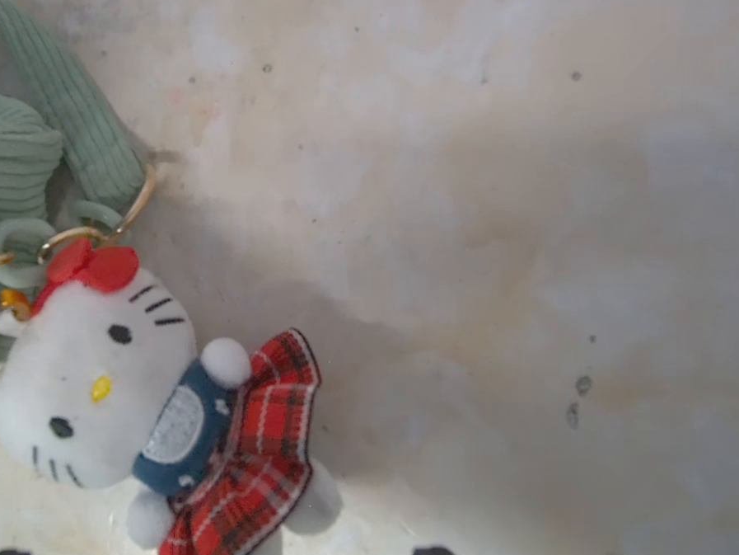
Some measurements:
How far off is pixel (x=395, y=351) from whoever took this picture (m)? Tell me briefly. Pixel (x=395, y=351) is at a depth of 0.153 meters.
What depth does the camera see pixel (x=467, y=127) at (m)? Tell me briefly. The range from the camera to pixel (x=467, y=127) is 0.151 meters.
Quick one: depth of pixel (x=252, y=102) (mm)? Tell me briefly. Seen from the camera, pixel (x=252, y=102) lies at a depth of 160 millimeters.
